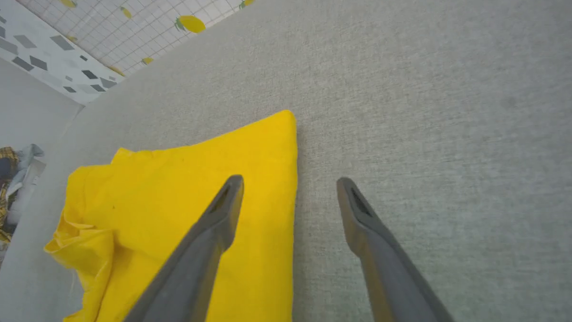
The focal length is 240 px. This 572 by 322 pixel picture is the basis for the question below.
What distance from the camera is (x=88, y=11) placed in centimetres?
85.7

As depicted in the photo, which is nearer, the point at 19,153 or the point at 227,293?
the point at 227,293

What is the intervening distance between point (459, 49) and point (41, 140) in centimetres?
174.1

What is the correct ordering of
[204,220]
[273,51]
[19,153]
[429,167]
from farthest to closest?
[19,153]
[273,51]
[429,167]
[204,220]

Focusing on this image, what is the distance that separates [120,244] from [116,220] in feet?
0.065

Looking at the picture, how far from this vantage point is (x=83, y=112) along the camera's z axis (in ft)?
1.751

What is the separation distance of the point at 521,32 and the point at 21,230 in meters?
0.686

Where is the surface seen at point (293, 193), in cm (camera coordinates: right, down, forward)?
(0.5, 1.9, 14.1)

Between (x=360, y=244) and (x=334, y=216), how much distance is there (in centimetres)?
5.1

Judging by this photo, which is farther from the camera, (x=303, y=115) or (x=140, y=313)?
(x=303, y=115)

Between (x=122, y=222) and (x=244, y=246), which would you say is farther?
(x=122, y=222)

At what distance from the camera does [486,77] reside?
0.414ft

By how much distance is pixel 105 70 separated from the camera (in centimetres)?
114.2

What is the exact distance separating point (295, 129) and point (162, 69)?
316 mm

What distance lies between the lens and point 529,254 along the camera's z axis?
91mm

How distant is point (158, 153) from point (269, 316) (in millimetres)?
173

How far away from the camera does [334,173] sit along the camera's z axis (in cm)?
14.3

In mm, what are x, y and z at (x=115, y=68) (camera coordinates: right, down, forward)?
(-829, -453, 1119)

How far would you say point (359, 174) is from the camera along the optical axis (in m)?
0.136

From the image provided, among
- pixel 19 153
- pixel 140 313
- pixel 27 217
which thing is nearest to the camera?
pixel 140 313

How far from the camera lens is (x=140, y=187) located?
0.643 feet

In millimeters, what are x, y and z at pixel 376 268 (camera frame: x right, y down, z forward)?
(27, 32, 70)

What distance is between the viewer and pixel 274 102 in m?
0.195
